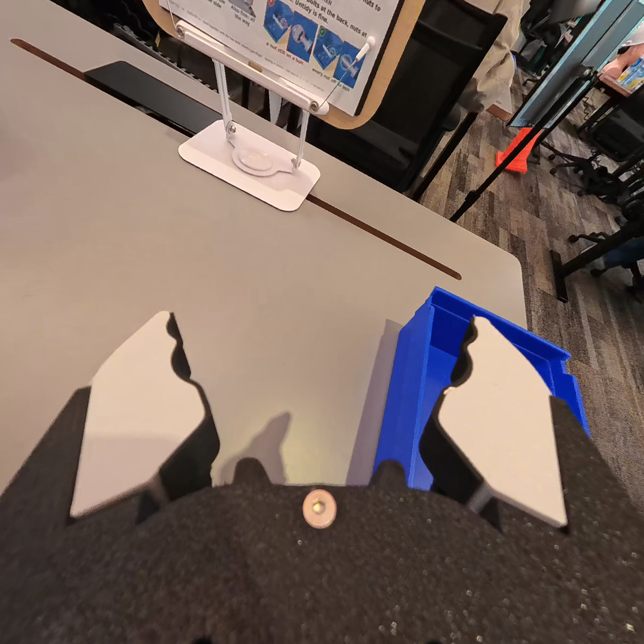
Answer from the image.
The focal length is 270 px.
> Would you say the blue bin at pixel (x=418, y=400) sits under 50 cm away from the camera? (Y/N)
Y
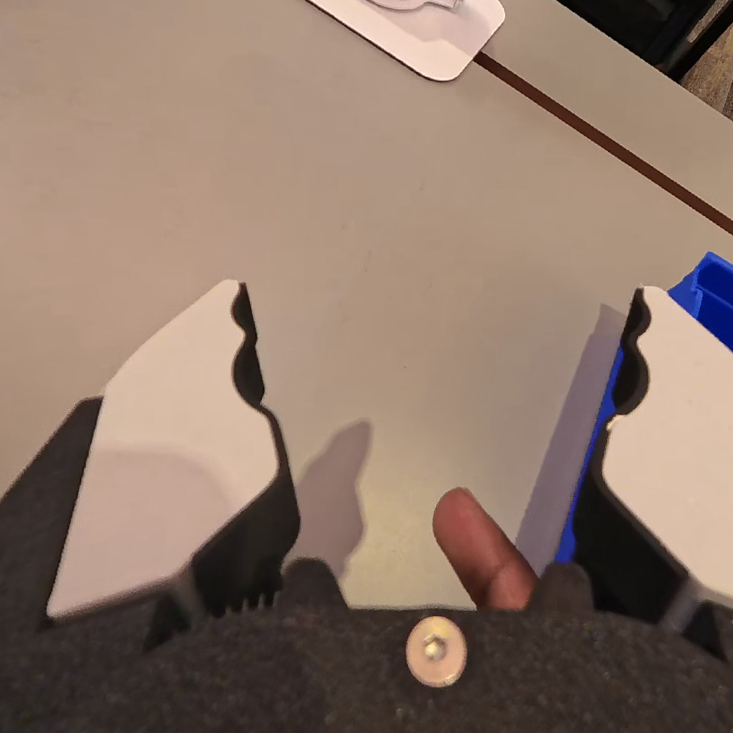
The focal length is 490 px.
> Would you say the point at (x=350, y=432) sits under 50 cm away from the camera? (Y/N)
Y
